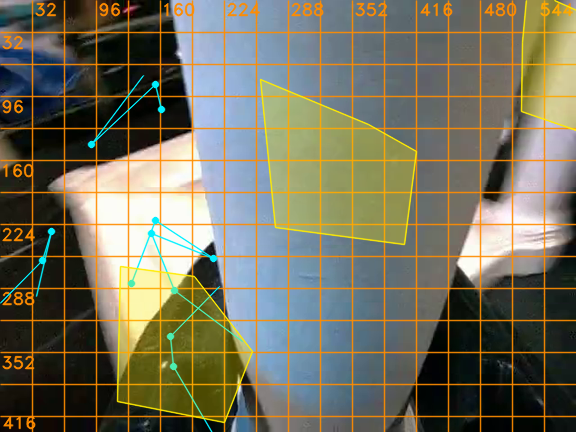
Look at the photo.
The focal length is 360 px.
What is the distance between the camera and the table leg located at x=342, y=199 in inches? 2.0
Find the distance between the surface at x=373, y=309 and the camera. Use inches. 2.4
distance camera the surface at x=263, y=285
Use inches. 2.4
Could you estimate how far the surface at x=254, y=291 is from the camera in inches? 2.5
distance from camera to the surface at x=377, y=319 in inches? 2.4
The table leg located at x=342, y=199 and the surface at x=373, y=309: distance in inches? 0.9
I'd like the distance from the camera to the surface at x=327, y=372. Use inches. 2.7
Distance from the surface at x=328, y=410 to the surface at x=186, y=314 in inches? 1.4
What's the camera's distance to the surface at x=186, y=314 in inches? 2.8
